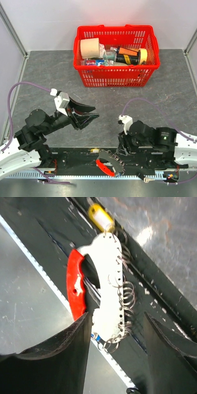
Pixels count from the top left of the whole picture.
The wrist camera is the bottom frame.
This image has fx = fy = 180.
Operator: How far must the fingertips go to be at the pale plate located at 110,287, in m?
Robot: 0.095 metres
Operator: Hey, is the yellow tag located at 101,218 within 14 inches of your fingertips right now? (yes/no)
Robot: yes
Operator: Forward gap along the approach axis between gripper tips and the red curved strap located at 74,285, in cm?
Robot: 9.5 centimetres
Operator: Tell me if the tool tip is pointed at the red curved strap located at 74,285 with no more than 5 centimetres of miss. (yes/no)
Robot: no
